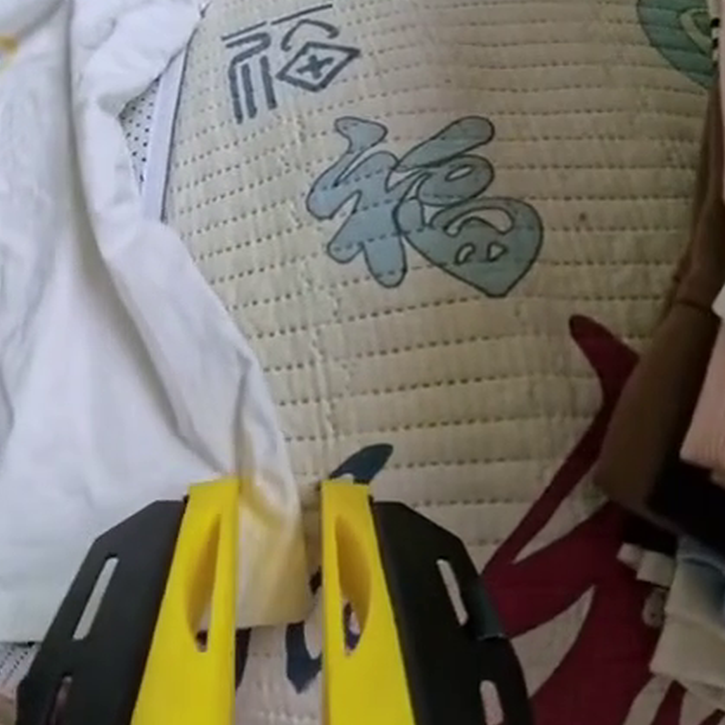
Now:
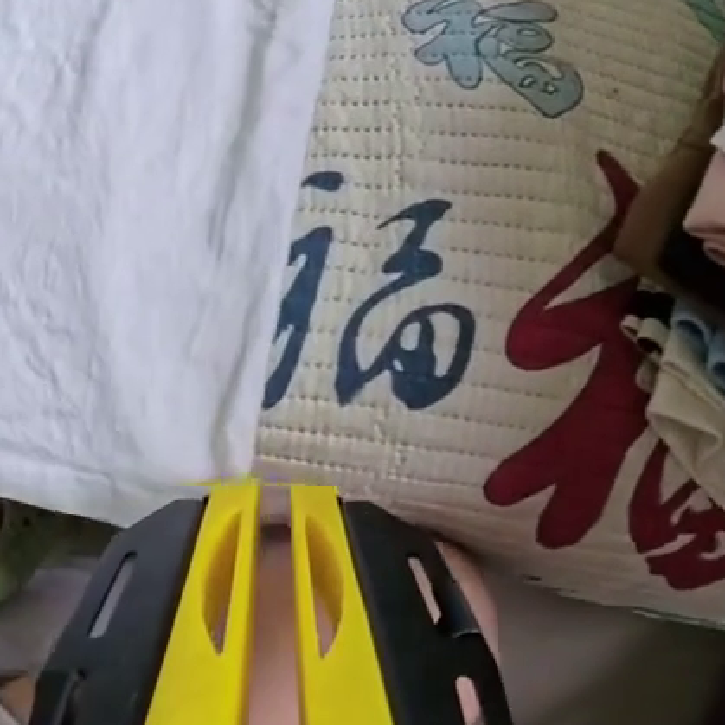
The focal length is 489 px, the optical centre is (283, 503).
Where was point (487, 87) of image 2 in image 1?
[414, 278]
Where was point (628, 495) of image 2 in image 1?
out of view
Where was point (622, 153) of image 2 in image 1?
[603, 308]
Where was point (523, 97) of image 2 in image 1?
[460, 280]
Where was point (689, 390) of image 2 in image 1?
[704, 634]
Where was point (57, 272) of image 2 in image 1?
[19, 567]
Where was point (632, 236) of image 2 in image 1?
[617, 459]
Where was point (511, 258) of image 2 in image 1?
[468, 504]
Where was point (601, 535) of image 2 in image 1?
out of view
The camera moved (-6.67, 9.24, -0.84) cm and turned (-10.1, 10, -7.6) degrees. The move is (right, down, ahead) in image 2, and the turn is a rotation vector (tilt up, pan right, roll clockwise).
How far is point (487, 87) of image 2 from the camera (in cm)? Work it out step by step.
Match in image 1: (414, 278)
Lens distortion: too large to triangulate
Depth by eye ≈ 18.7 cm
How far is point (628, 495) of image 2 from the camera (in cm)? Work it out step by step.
Match in image 1: out of view, so can't triangulate
Depth by eye ≈ 21.6 cm
